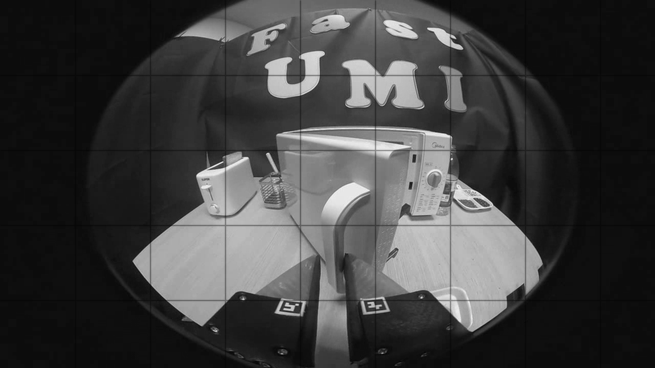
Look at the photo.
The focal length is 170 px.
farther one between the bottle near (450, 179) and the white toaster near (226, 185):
The white toaster
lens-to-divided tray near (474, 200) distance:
16.6 inches
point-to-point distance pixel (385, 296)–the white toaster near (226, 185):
20.0 inches
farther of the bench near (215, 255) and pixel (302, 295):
The bench near (215, 255)
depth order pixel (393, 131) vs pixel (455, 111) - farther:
Pixel (455, 111)
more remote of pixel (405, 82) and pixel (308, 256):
Pixel (405, 82)
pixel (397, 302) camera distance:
2.4 inches
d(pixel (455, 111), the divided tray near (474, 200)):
18.5 inches
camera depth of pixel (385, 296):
3.0 inches
